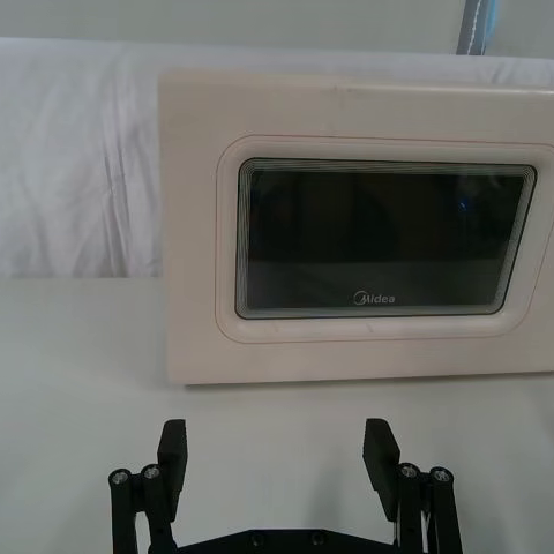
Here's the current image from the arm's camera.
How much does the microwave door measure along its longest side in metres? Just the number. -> 0.229
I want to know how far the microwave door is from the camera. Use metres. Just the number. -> 0.353
